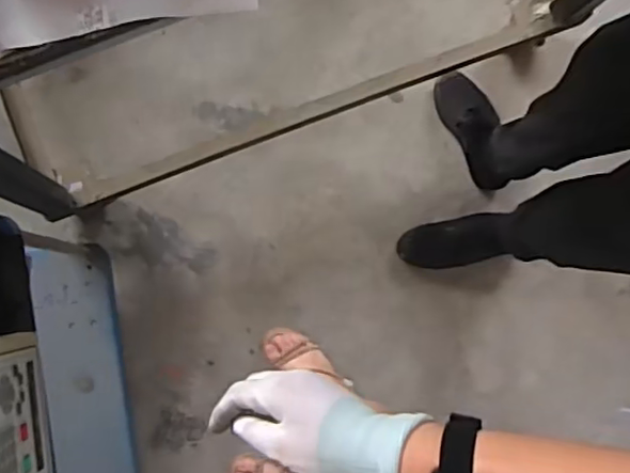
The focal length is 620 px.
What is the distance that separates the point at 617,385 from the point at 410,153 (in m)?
0.683

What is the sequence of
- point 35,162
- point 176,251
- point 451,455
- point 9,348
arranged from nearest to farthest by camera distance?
point 451,455 < point 9,348 < point 35,162 < point 176,251

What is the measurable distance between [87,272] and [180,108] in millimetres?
422

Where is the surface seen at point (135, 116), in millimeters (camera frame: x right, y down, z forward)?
(-395, -255, 1331)

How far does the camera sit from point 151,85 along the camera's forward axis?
1322 millimetres

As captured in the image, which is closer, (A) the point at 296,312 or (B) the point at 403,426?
(B) the point at 403,426

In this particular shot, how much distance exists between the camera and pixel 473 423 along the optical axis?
1.404 ft

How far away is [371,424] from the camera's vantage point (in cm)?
42.5

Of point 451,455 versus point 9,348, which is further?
point 9,348

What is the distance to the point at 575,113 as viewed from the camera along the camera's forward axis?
1011 millimetres

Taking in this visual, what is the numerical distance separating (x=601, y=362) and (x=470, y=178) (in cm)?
49.2

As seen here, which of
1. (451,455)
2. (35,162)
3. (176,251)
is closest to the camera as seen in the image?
(451,455)

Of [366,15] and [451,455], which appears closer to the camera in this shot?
[451,455]

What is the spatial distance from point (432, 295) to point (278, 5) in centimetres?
69.5

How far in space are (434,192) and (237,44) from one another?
529 millimetres

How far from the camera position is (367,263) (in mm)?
1397

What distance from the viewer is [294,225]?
1.374m

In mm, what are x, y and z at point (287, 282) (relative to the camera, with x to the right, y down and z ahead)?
(-67, 105, 1365)

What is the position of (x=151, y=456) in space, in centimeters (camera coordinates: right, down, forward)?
(-36.2, 48.3, 127.8)

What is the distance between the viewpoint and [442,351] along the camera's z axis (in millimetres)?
1381

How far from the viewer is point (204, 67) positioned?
4.398ft

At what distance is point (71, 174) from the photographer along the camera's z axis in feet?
3.820

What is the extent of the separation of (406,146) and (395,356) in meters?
0.457
